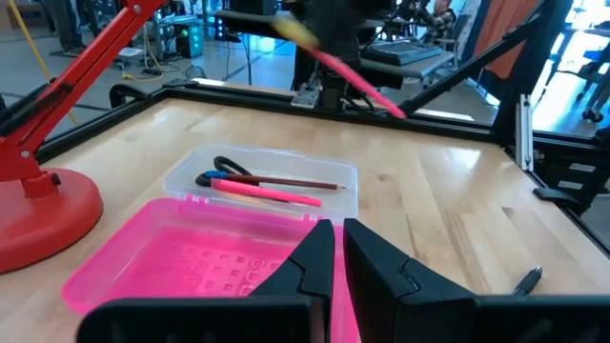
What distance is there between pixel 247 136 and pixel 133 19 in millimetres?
258

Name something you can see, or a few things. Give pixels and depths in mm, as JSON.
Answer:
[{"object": "pink pencil", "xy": [272, 193], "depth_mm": 374}]

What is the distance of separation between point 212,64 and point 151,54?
30.16 inches

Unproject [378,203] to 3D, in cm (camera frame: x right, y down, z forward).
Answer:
(9.5, 3.8, 41.0)

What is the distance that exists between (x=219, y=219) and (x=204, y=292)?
0.257ft

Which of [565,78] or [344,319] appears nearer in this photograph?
[344,319]

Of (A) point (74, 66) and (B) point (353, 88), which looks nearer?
(A) point (74, 66)

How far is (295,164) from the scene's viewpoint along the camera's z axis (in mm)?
444

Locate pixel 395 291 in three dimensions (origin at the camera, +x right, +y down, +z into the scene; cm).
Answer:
(1.7, 2.3, 6.1)

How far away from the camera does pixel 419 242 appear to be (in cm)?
35.1

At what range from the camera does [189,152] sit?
484 mm

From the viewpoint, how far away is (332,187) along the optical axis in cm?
42.0

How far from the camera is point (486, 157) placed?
1.870 feet

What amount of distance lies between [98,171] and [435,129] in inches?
23.59

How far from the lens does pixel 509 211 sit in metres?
0.422

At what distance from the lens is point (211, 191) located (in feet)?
1.258

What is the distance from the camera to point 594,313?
0.036 meters

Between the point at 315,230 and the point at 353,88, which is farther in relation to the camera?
the point at 353,88
